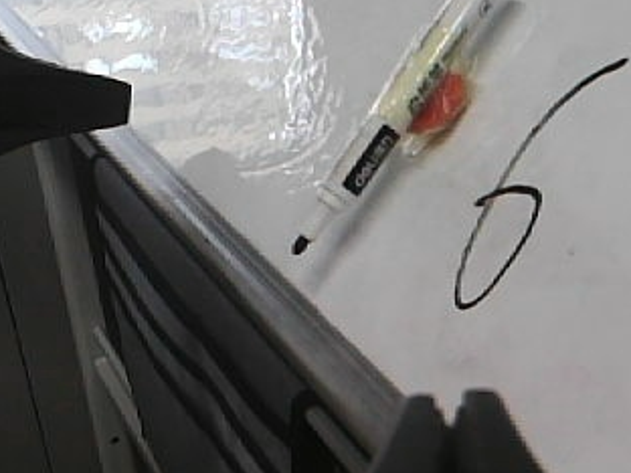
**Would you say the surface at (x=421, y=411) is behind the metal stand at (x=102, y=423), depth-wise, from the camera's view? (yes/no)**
No

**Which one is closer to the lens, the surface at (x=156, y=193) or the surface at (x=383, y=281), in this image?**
The surface at (x=383, y=281)

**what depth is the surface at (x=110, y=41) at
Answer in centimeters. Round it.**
Approx. 67 centimeters

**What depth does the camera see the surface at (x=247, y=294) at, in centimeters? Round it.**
Approx. 41 centimeters

